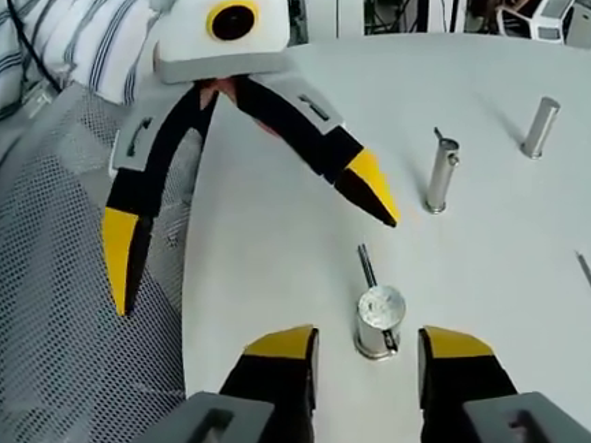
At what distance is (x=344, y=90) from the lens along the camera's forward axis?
335mm

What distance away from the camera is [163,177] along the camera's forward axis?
146 mm

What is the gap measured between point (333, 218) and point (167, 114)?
139 millimetres

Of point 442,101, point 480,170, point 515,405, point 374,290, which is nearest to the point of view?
point 515,405

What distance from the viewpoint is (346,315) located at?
0.173 meters

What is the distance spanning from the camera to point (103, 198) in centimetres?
21.5

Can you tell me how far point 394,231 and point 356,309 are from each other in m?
0.065

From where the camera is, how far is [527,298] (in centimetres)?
14.4

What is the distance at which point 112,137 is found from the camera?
233 mm

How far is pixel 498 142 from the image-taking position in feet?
0.769

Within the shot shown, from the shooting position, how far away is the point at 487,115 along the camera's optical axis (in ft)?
0.865

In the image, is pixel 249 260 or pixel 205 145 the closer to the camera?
pixel 249 260

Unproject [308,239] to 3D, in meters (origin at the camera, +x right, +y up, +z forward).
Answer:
(0.009, -0.014, 0.212)

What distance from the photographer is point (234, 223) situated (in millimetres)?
237

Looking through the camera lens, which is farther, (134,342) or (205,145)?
(205,145)

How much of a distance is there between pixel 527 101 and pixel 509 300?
0.297 m

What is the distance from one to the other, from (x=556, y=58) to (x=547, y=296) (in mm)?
601

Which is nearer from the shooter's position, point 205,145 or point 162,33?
point 162,33

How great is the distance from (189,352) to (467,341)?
17.0 centimetres

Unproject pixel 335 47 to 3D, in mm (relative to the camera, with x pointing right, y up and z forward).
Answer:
(59, 305, 439)

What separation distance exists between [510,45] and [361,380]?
2.157 ft

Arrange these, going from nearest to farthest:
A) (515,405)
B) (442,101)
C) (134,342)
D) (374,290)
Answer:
(515,405), (374,290), (134,342), (442,101)

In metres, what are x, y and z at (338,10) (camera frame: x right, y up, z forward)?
(0.219, 1.398, 1.542)
